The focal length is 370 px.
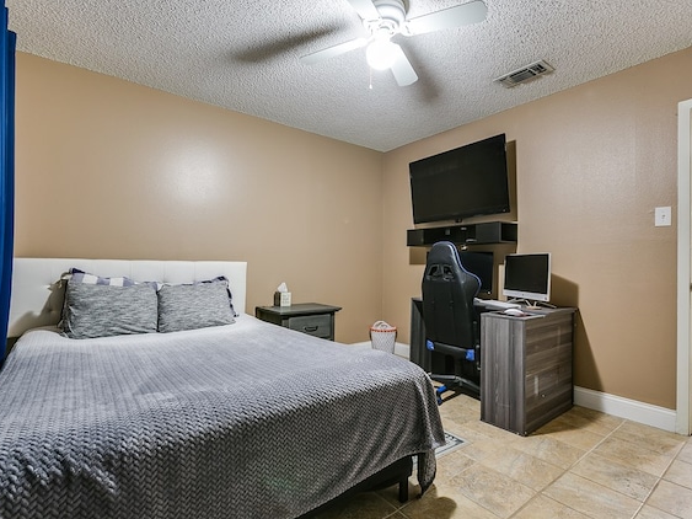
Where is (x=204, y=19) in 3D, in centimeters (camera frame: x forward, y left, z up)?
(215, 84, 142)

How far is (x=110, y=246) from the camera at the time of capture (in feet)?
9.11

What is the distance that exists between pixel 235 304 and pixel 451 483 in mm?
2166

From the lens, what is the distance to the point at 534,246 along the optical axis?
3.20m

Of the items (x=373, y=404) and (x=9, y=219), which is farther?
(x=9, y=219)

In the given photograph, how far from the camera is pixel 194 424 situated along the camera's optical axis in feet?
3.46

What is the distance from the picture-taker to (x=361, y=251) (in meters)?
4.42

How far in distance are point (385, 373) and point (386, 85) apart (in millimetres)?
2332

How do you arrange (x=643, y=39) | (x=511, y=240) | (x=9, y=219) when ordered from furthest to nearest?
1. (x=511, y=240)
2. (x=643, y=39)
3. (x=9, y=219)

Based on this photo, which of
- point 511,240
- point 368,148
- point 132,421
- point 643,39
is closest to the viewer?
point 132,421

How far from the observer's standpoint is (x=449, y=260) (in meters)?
2.82

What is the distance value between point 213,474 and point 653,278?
9.66 ft

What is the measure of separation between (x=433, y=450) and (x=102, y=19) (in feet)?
9.68

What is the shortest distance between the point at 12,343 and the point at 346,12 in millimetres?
2976

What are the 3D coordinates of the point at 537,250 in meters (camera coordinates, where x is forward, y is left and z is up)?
(3.17, -1.62, 0.08)

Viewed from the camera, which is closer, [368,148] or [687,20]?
[687,20]

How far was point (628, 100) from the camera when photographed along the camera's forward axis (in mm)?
2691

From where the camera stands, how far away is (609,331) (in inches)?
109

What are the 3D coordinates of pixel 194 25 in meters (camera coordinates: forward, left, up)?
(2.20, 0.92, 1.42)

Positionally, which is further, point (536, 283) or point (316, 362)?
point (536, 283)

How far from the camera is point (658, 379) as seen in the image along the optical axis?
8.32 ft

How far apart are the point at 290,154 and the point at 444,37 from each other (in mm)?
1927

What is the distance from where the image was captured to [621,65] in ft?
8.74
